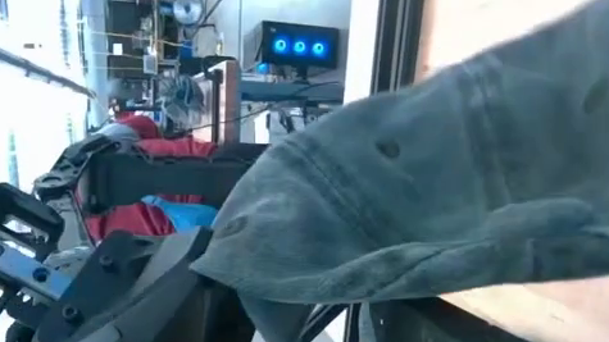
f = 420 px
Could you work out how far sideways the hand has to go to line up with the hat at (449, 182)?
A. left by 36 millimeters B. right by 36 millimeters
B
